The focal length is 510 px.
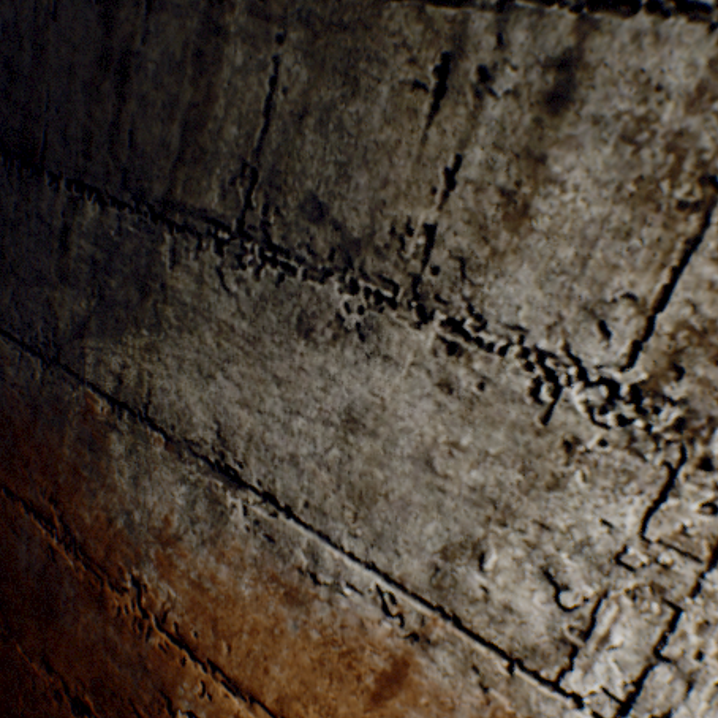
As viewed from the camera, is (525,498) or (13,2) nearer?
(525,498)

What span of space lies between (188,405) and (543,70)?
2.10 feet

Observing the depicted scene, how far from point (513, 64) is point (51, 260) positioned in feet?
2.70

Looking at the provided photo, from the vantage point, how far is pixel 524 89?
1.72 ft

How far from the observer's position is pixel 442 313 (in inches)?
23.5

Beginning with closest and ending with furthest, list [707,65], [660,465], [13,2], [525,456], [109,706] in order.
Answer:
[707,65], [660,465], [525,456], [13,2], [109,706]

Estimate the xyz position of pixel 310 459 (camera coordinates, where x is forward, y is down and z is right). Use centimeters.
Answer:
(70, 14, -7)

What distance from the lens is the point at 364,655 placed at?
0.69 metres

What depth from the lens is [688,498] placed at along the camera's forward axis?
509 mm

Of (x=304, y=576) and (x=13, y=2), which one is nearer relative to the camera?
(x=304, y=576)

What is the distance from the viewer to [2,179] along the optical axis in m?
0.94

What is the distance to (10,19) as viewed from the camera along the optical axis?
0.87 metres

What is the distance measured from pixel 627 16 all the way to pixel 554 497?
47 centimetres

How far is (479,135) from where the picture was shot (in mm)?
551

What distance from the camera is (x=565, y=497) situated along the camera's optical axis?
0.56 m

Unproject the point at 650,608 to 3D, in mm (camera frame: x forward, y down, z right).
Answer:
(533, 257, 299)

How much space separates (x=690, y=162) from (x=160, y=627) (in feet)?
3.30

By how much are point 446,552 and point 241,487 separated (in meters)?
0.32

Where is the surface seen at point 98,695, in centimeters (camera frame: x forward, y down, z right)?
(98, 67, -52)

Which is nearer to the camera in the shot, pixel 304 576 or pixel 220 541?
pixel 304 576

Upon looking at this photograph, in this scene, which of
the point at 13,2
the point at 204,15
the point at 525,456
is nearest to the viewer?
the point at 525,456

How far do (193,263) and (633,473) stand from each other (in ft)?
2.08

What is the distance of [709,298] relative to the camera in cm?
48
